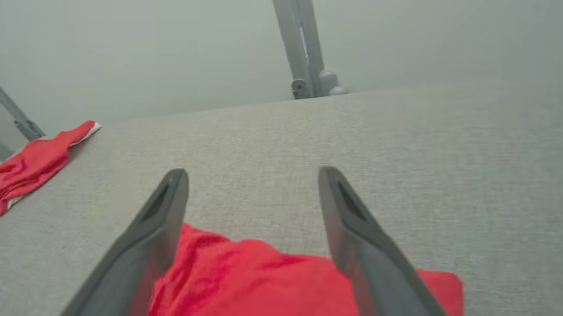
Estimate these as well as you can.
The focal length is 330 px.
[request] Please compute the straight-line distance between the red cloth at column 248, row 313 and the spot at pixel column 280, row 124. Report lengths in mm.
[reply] 249
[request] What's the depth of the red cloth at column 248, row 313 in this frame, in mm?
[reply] 205
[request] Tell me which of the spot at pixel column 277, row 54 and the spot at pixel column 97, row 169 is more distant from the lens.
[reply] spot at pixel column 277, row 54
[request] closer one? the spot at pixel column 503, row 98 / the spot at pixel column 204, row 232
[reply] spot at pixel column 204, row 232
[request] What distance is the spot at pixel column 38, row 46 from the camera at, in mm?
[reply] 805
